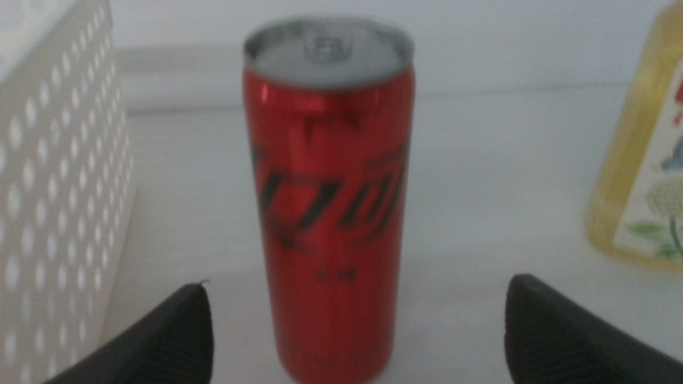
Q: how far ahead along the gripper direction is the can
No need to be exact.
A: Estimated 0.04m.
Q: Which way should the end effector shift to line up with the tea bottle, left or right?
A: For the tea bottle, it's right.
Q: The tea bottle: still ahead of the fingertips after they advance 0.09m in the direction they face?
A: yes
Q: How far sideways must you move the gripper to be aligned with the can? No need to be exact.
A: From here, 0.01m to the left.
